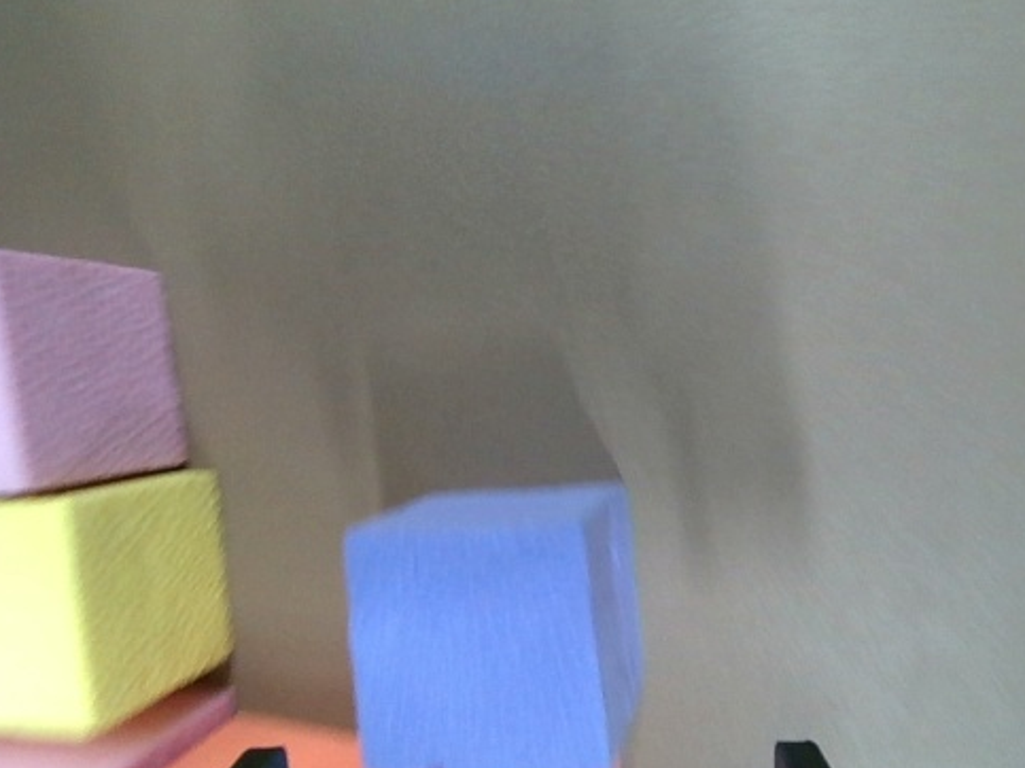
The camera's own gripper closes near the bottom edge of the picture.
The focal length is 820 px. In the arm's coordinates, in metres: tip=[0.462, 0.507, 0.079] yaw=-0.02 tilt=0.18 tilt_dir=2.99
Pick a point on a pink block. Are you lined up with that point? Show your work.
Pink block: at (39, 357)
Where the gripper would land: (546, 733)
Gap right in the image ≈ -0.134 m
Gap up in the image ≈ 0.081 m
Image right, in the arm's axes = (cos(yaw), sin(yaw)) = (cos(-0.02), sin(-0.02)) = (1.000, -0.020)
Image up, in the arm's axes = (-sin(yaw), cos(yaw)) = (0.020, 1.000)
Move = gap right × image right + gap up × image up = -0.134 × (1.000, -0.020) + 0.081 × (0.020, 1.000) = (-0.132, 0.084) m
Target = tip + move = (0.462, 0.507) + (-0.132, 0.084) = (0.330, 0.591) m
Length of the move = √((-0.132)² + 0.084²) = 0.156 m
Lined up (within 0.02 m)? 0.156 ≥ 0.02, so no
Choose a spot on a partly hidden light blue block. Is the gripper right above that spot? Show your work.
Partly hidden light blue block: at (495, 607)
Where the gripper would land: (546, 733)
Gap right in the image ≈ -0.011 m
Gap up in the image ≈ 0.027 m
Image right, in the arm's axes = (cos(yaw), sin(yaw)) = (cos(-0.02), sin(-0.02)) = (1.000, -0.020)
Image up, in the arm's axes = (-sin(yaw), cos(yaw)) = (0.020, 1.000)
Move = gap right × image right + gap up × image up = -0.011 × (1.000, -0.020) + 0.027 × (0.020, 1.000) = (-0.010, 0.027) m
Target = tip + move = (0.462, 0.507) + (-0.010, 0.027) = (0.452, 0.534) m
Length of the move = √((-0.010)² + 0.027²) = 0.029 m
Lined up (within 0.02 m)? 0.029 ≥ 0.02, so no
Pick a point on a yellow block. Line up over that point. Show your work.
Yellow block: at (66, 607)
Where the gripper would land: (546, 733)
Gap right in the image ≈ -0.123 m
Gap up in the image ≈ 0.020 m
Image right, in the arm's axes = (cos(yaw), sin(yaw)) = (cos(-0.02), sin(-0.02)) = (1.000, -0.020)
Image up, in the arm's axes = (-sin(yaw), cos(yaw)) = (0.020, 1.000)
Move = gap right × image right + gap up × image up = -0.123 × (1.000, -0.020) + 0.020 × (0.020, 1.000) = (-0.123, 0.022) m
Target = tip + move = (0.462, 0.507) + (-0.123, 0.022) = (0.339, 0.529) m
Length of the move = √((-0.123)² + 0.022²) = 0.125 m
Already lined up (within 0.02 m)? 0.125 ≥ 0.02, so no
